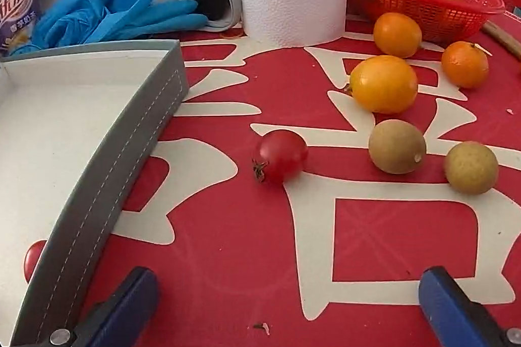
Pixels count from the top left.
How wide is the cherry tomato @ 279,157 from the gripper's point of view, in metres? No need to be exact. I'd put it at 0.02 metres.
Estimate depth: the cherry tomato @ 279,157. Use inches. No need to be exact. Looks like 5 inches.
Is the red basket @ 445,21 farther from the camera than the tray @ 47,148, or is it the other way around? The red basket, I'd say.
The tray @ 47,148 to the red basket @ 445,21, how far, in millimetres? My estimate is 294 millimetres.
